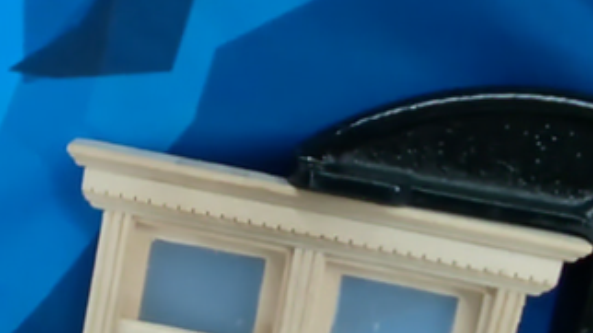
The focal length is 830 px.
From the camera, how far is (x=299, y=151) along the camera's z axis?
0.27m

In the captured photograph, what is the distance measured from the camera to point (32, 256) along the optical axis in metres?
0.28

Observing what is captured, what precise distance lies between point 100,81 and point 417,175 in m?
0.11

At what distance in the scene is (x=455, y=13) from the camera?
275 mm

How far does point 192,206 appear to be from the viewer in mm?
270

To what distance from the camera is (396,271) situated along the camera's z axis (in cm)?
28.0

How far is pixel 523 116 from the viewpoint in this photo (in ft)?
0.89

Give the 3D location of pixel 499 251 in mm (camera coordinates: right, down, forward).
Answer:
(64, 27, 272)

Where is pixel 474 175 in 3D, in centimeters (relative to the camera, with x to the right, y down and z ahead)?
(5.6, 0.3, 27.2)

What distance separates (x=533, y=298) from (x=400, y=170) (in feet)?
0.21

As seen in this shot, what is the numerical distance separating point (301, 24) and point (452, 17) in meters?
0.05

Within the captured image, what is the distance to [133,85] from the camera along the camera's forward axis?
27.4cm

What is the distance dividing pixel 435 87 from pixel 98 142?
11.3 cm

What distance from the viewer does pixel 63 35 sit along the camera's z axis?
10.67 inches

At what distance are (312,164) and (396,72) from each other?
0.141ft

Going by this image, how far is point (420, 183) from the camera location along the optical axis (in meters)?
0.27

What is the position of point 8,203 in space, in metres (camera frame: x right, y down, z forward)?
(-0.099, 0.013, 0.278)
